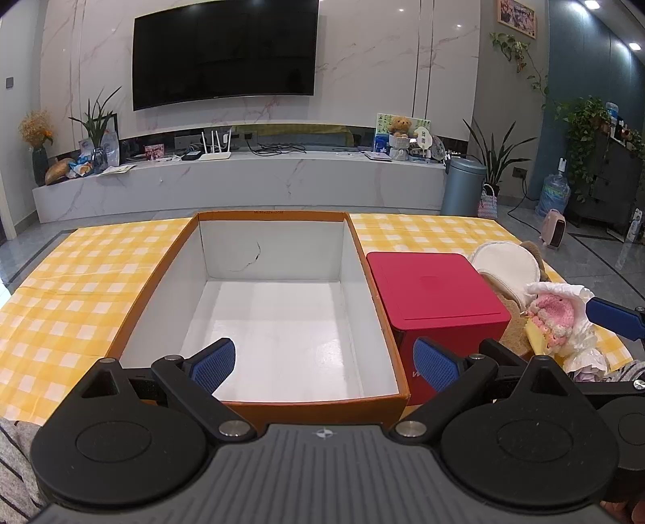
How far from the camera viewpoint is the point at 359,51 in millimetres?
1517

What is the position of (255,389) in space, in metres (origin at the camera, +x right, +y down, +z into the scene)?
(-0.072, 0.123, 0.292)

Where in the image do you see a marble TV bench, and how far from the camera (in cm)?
[242,181], 168.3 cm

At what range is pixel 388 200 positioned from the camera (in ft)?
6.071

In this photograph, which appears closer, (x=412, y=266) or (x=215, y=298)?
(x=412, y=266)

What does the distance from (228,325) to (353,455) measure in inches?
13.32

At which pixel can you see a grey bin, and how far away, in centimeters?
(462, 188), 165.5 centimeters

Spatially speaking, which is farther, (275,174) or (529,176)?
(529,176)

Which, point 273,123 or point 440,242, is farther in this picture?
point 273,123

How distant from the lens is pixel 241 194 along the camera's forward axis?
1.724 meters

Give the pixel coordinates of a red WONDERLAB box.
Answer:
(437,290)

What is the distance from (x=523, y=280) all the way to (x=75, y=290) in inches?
29.93

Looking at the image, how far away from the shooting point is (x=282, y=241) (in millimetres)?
417

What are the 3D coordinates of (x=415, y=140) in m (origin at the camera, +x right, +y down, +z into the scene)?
(0.597, -0.864, 1.799)

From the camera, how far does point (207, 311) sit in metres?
0.383

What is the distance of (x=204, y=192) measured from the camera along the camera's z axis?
5.517ft

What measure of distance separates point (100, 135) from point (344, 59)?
166.7 centimetres

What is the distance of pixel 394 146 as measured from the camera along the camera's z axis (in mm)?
1786

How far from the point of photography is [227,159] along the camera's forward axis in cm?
160.6

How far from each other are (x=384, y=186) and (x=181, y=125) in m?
1.370
